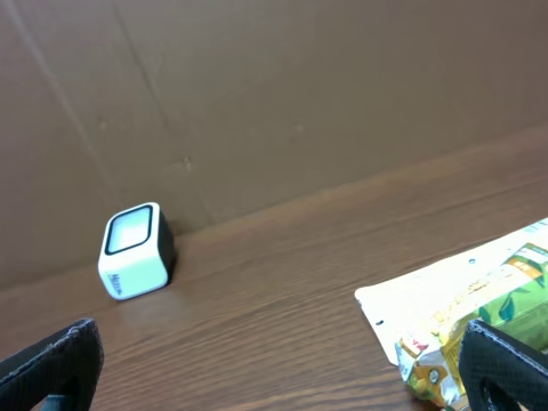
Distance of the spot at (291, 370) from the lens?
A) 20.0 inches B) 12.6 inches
B
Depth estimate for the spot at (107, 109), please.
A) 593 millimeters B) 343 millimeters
A
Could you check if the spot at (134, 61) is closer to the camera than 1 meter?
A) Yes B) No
A
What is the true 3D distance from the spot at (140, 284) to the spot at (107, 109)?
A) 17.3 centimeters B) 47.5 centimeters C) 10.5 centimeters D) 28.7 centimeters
D
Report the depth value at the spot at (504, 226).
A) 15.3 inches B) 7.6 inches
A
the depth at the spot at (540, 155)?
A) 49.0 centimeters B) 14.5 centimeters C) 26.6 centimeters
A
